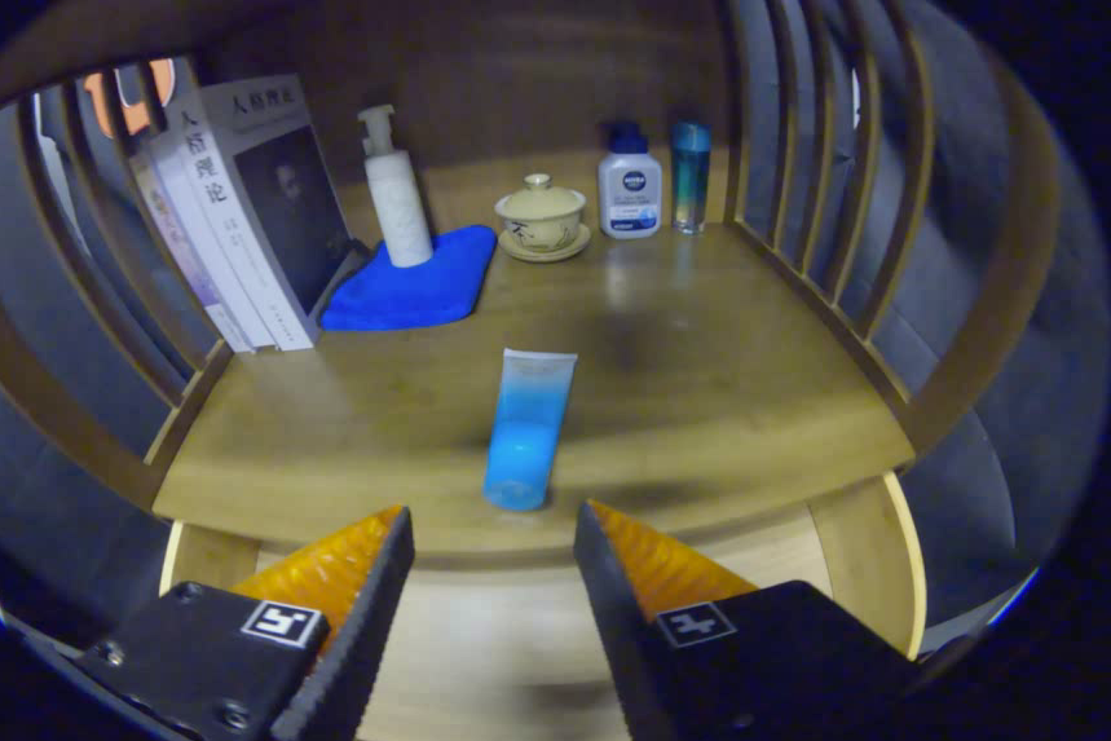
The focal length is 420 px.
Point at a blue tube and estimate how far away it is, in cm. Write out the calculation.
Pixel: (528, 429)
Edge pixels: (494, 424), (559, 435)
Apparent size = √((559 − 494)² + (435 − 424)²) = 66 px
True size ≈ 3.5 cm
Depth = focal length × true size / apparent size = 420 × 3.5 / 66 = 22.3 cm
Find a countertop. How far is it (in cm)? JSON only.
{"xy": [724, 393], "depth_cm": 24.4}
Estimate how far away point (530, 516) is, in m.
0.203
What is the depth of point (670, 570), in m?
0.093
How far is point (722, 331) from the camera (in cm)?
28.9
